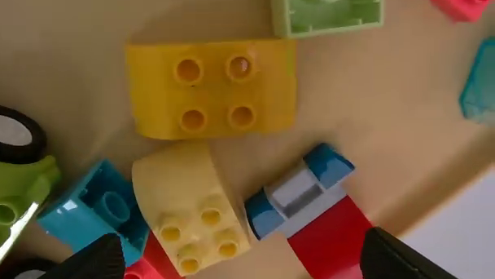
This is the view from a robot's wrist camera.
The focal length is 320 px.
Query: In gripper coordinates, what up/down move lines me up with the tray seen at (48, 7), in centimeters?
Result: For the arm to point straight at the tray seen at (48, 7), its up/down shift in the end effector's frame is 6.3 centimeters up.
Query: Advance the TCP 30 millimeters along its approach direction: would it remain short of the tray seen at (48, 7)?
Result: yes
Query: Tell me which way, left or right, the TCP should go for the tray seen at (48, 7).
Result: left
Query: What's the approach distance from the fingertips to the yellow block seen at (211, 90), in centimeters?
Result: Around 3.3 centimeters forward.
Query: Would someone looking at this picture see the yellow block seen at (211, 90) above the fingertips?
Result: Yes.
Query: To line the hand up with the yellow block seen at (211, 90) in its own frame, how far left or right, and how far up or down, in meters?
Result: Move 0.011 meters to the left and 0.038 meters up.
